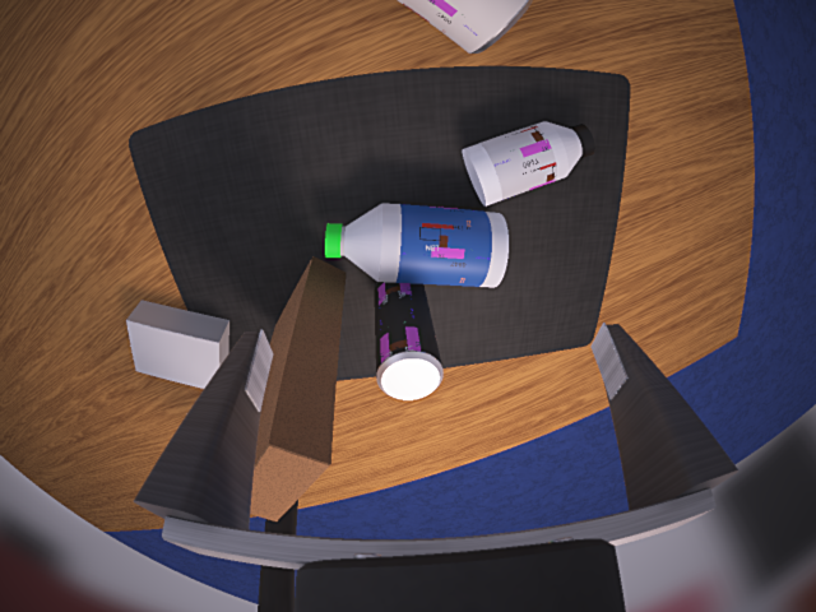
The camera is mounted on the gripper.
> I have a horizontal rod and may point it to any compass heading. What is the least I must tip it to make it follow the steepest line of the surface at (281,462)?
0 degrees
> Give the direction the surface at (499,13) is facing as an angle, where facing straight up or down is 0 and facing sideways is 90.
11 degrees
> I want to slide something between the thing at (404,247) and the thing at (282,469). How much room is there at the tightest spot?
24 mm
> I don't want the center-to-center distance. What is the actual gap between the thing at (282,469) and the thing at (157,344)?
55 mm
